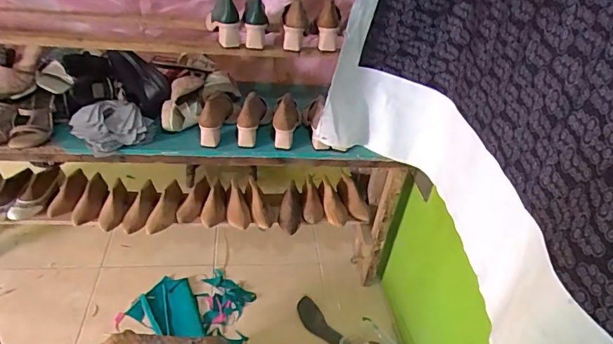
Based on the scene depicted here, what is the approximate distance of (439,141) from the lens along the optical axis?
3.983 ft

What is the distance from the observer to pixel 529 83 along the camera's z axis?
80.4cm

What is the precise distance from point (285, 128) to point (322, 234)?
716 millimetres

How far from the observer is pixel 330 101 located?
1.205 m

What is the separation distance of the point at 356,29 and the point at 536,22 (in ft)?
1.382

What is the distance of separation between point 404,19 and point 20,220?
1.298 metres

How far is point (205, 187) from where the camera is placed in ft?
5.154

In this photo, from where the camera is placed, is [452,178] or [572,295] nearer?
[572,295]

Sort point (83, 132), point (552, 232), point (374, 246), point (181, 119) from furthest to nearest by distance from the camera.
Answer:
1. point (374, 246)
2. point (181, 119)
3. point (83, 132)
4. point (552, 232)

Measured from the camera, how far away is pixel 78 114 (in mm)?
1161

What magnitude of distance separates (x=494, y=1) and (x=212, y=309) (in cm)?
120.8

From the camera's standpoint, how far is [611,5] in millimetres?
621

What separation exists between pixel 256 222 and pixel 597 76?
3.566 ft

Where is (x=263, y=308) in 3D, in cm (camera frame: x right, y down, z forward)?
(-14.3, 46.1, 150.1)

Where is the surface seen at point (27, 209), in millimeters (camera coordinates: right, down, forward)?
(-879, 119, 1404)

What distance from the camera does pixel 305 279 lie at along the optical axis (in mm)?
1602

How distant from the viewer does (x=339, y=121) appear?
123.4 cm

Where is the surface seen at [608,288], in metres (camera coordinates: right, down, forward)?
(0.383, 0.148, 0.564)

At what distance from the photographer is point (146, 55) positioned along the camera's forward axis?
123.6cm

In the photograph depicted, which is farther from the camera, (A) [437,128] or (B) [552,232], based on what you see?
(A) [437,128]

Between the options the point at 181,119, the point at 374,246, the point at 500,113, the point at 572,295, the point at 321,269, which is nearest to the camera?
the point at 572,295

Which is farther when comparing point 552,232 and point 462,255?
point 462,255

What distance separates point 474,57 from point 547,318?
23.54 inches
